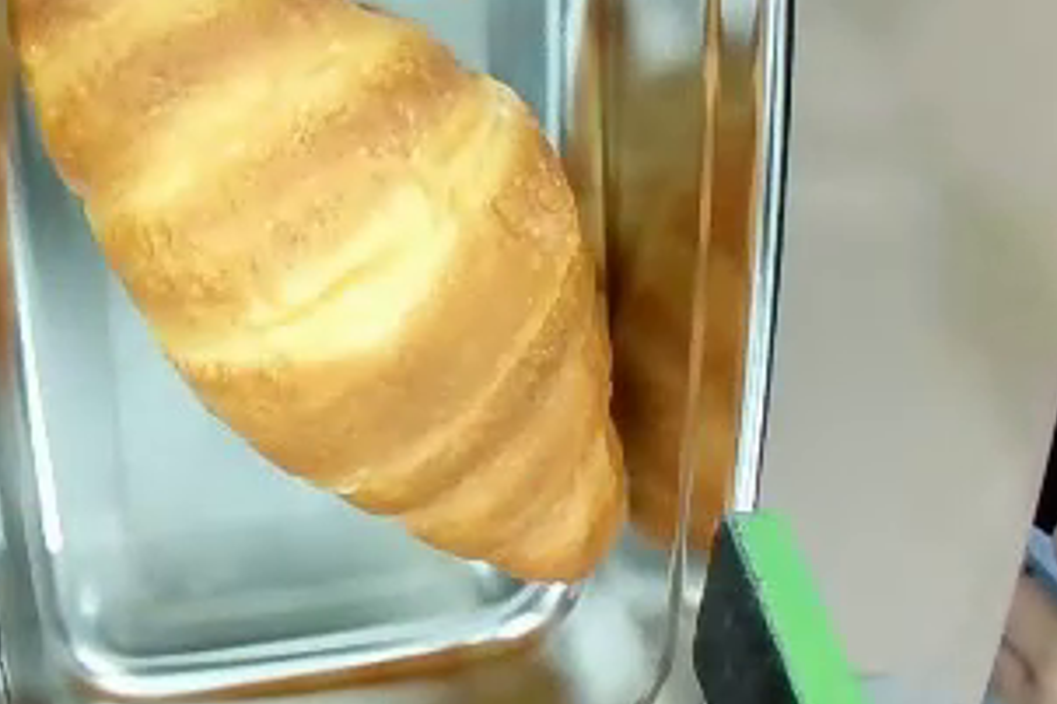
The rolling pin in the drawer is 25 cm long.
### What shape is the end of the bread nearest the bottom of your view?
It tapers to a rounded tip.

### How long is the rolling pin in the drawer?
The rolling pin in the drawer is 25 cm long.

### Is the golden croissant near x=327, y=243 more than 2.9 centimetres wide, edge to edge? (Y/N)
Y

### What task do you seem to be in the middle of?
Handling bread in a metal tray.

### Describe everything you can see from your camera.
A golden-brown, croissant-like bread roll lies in a shiny metal tray, with its reflection showing in the tray's side. To the right is a plain greyish-beige surface. A green and black piece, probably part of the gripper, sticks in from the bottom edge.

